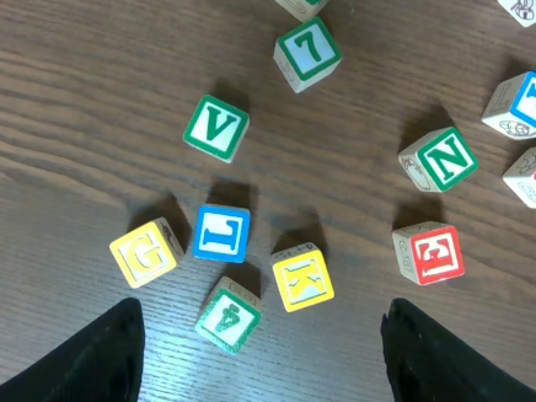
(1) Would the gripper's fingertips need to travel 7 centimeters or less in a straight line to reach the yellow block at 300,271?
(A) No (B) Yes
Solution: (A) No
(2) Is the gripper located left or right of the blue block at 221,237 in the camera view?
(A) left (B) right
Solution: (B) right
